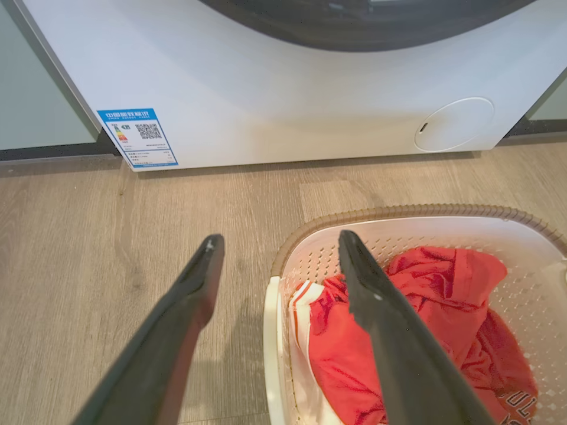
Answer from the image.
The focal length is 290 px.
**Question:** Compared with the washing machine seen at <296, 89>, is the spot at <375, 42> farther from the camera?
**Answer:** nope

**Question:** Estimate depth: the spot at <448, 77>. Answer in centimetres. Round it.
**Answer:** 33 centimetres

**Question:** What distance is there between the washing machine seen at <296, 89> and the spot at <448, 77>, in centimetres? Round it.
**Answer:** 18 centimetres

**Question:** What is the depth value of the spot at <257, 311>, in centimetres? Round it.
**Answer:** 38 centimetres

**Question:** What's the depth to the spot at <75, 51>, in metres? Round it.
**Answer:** 0.27 metres

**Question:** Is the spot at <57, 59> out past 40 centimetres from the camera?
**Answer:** nope

